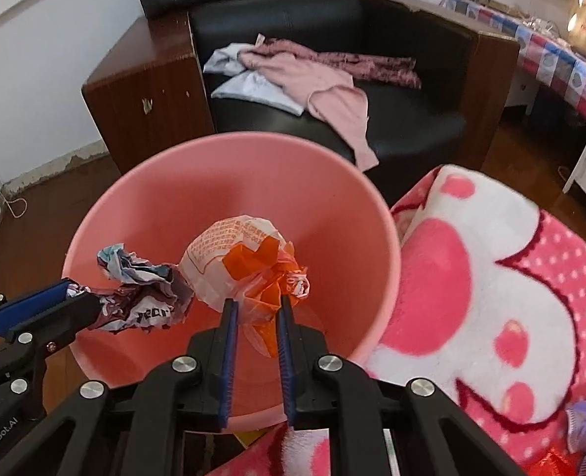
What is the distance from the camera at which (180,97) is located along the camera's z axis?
392mm

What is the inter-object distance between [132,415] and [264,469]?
94mm

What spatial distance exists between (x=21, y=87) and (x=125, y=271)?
1.325 m

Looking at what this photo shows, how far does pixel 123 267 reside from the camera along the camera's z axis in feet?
0.485

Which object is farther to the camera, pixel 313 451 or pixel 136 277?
pixel 136 277

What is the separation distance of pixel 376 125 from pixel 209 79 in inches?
16.83

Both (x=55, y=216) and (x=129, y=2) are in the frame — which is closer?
(x=129, y=2)

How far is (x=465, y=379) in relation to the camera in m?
0.149

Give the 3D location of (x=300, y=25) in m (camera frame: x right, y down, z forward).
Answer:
(0.042, -0.615, 0.730)

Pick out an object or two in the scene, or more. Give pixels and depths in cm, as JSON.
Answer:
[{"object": "pink plastic bin", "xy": [166, 189], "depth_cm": 24.9}, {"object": "crumpled printed wrapper", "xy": [141, 292], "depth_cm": 15.5}, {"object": "pink dotted blanket", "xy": [501, 297], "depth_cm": 17.3}, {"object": "black armchair", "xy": [329, 26], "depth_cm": 74.6}]

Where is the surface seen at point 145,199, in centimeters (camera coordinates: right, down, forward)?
(-12.6, -3.3, 23.9)

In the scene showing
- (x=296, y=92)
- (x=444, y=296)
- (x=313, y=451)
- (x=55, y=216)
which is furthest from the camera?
(x=55, y=216)

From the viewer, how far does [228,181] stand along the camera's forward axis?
268mm

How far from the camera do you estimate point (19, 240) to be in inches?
34.46

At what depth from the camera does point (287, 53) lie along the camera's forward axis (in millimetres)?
649

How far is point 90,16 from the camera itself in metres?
0.684

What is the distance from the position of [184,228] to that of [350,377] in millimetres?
244

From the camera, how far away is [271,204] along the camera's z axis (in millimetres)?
287
